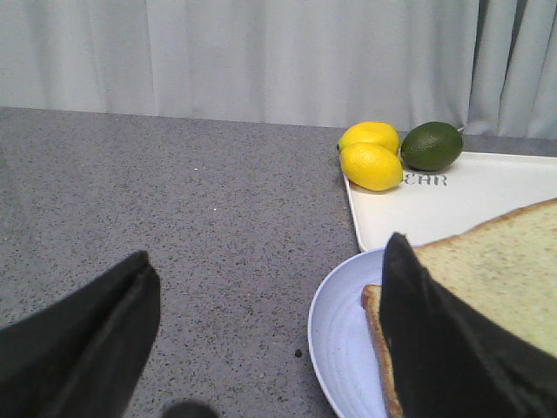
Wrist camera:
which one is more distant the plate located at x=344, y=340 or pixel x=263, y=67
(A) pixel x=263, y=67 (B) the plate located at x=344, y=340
A

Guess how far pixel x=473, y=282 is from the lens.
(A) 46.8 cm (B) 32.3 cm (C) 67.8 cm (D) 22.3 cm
B

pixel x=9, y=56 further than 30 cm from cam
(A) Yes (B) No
A

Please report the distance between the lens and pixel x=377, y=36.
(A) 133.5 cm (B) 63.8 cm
B

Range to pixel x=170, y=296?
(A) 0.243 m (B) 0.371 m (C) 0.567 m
B

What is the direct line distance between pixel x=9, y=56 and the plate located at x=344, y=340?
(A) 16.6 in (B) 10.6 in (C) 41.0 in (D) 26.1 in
D

